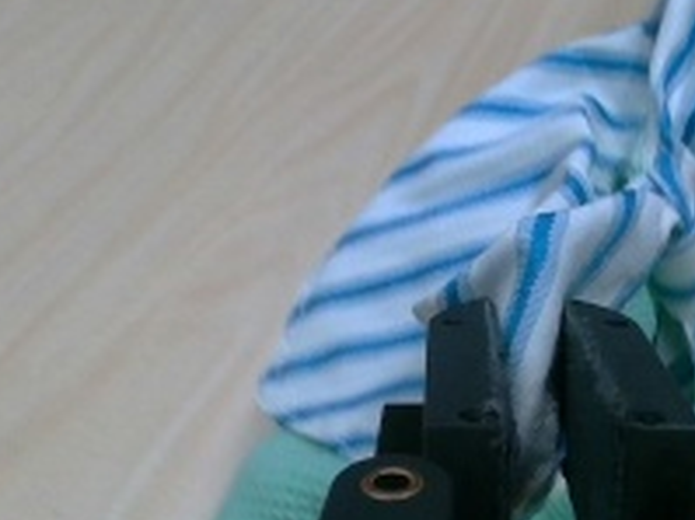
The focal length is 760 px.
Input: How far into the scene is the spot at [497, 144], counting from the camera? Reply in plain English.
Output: The range from the camera to the spot at [497, 144] is 15.1 cm.
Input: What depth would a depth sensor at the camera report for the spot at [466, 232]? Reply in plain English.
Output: The z-distance from the camera to the spot at [466, 232] is 14.5 cm.
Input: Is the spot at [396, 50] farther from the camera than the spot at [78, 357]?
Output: Yes.
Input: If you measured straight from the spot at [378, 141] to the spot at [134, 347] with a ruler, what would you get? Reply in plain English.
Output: Measured point to point, the spot at [378, 141] and the spot at [134, 347] are 10.6 cm apart.
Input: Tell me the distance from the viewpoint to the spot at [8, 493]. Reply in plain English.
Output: Measured from the camera, the spot at [8, 493] is 19.4 cm away.
